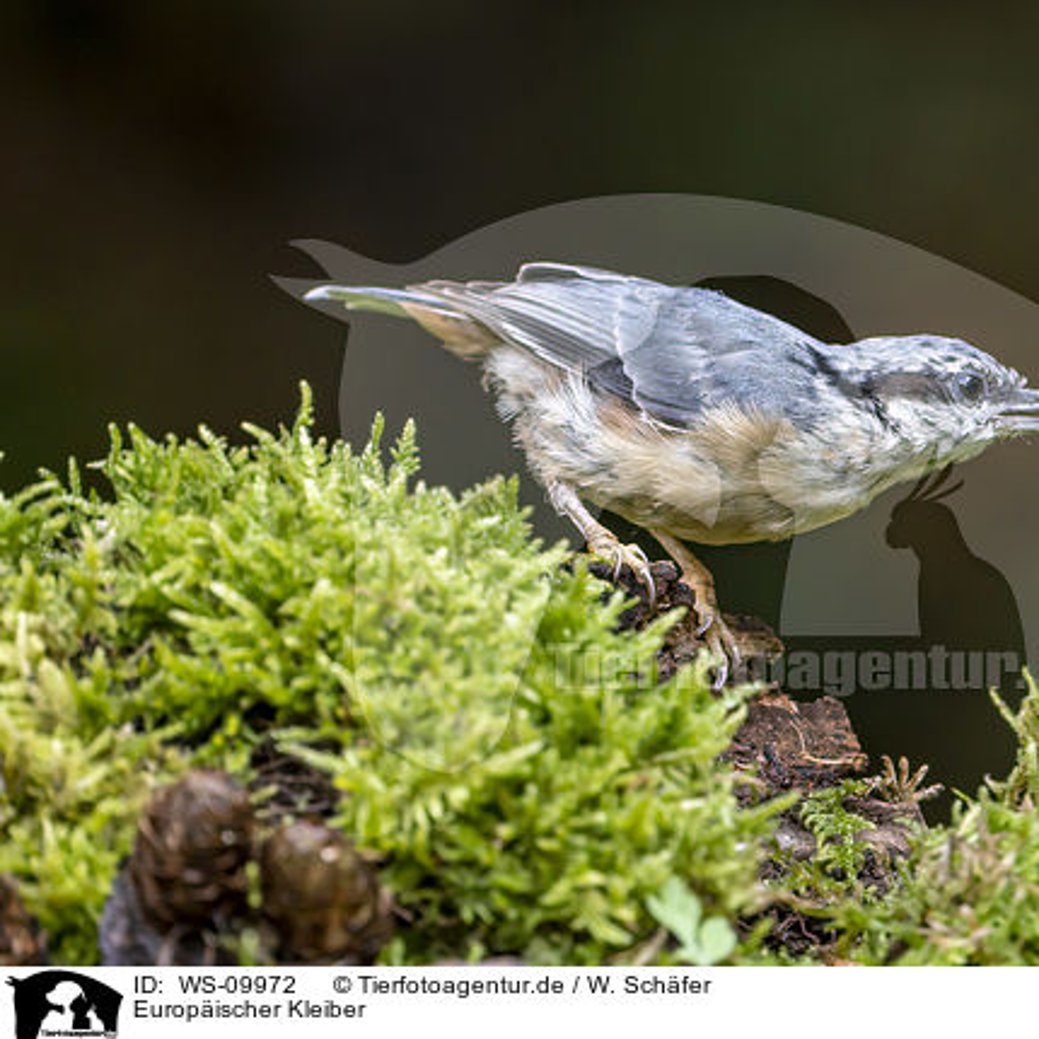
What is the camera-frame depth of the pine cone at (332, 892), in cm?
328.5
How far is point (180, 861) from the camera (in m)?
3.291
